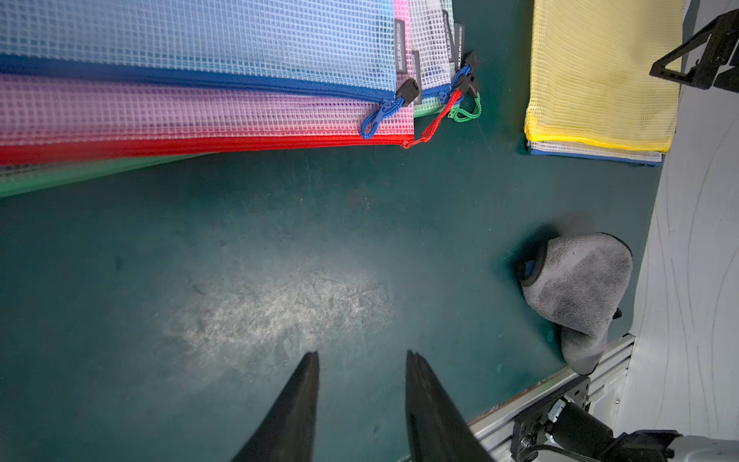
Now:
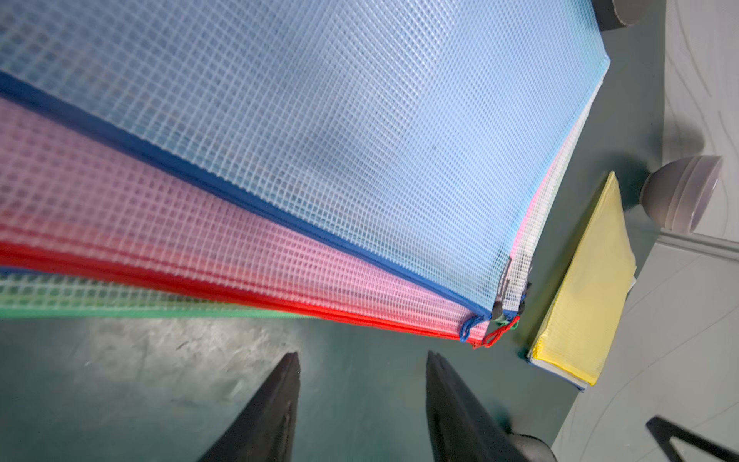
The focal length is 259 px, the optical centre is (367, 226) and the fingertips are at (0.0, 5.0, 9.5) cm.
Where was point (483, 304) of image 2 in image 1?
[379, 86]
